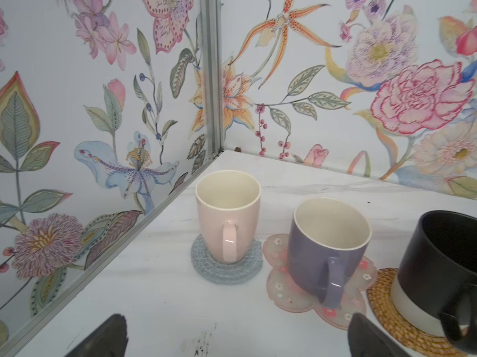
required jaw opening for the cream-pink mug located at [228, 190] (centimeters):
7
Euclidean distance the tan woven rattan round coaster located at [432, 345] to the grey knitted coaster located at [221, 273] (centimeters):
24
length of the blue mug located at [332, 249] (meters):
0.11
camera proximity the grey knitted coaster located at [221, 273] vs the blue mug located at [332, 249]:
blue mug
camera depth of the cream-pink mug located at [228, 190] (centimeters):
32
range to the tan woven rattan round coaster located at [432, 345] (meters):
0.24
